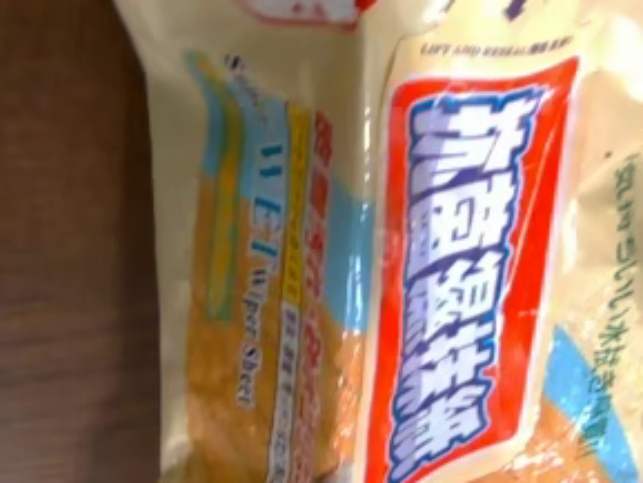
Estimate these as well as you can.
For point column 383, row 67 and point column 541, row 444, which is farther from the camera? Point column 541, row 444
For point column 143, row 317 and point column 268, row 415, which is farther from the camera? Point column 143, row 317
For point column 359, row 172 and point column 203, row 116, which is farther from the camera? Point column 203, row 116
Tell me if point column 170, row 383 is nearer to the camera than 80mm. No
Give me the direct distance from point column 268, row 415 to point column 359, row 172. Measure in millimetres. 54mm
